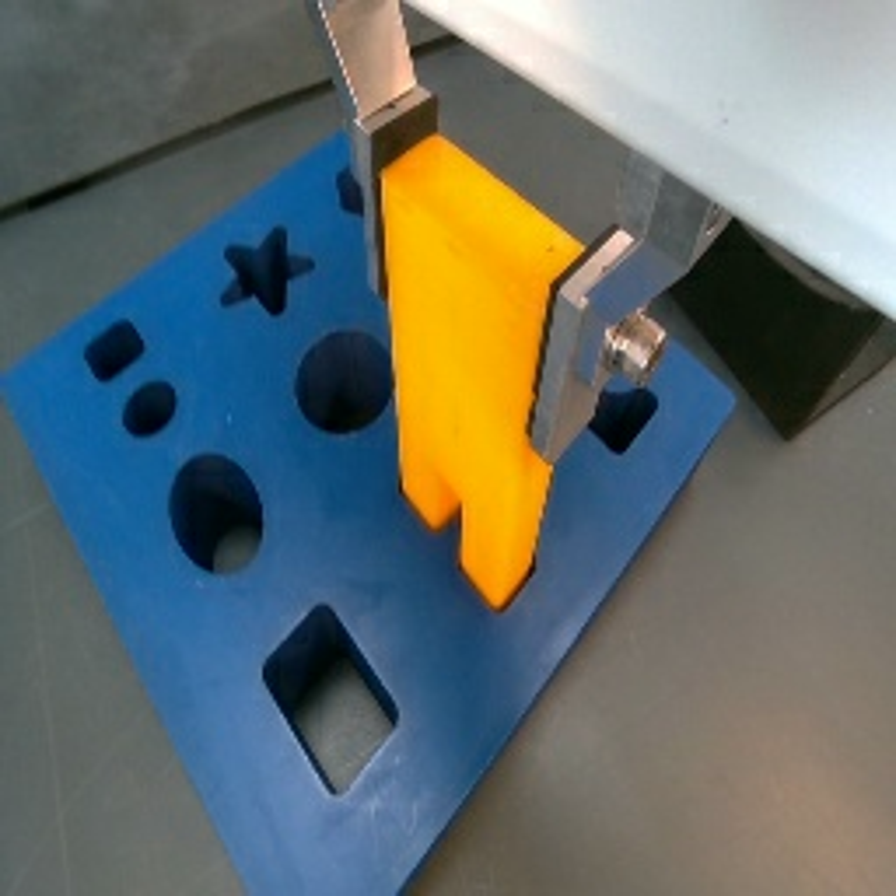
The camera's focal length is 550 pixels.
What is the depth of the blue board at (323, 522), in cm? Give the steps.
True size: about 23.6 cm
Endpoints: (57, 340), (548, 676)
Size in pixels = sqrt((548 - 57)^2 + (676 - 340)^2) = 595 px
Depth = focal length * true size / size in pixels = 550 * 23.6 / 595 = 21.8 cm
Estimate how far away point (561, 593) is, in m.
0.199
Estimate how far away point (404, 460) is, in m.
0.198
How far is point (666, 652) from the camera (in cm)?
24.0
